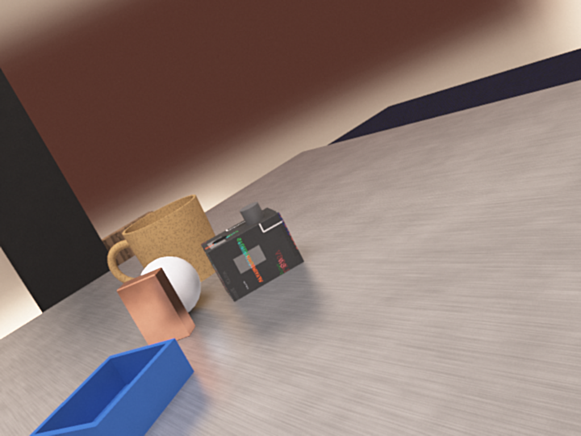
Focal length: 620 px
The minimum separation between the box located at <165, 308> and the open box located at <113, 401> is 6.0 cm.
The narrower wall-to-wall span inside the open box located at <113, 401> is 6.2 cm.
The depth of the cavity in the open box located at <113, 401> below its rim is 2.6 cm.
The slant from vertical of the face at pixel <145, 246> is 2°.
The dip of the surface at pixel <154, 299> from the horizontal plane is 90°.
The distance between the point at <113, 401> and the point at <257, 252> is 18.8 cm.
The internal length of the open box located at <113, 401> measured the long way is 8.9 cm.
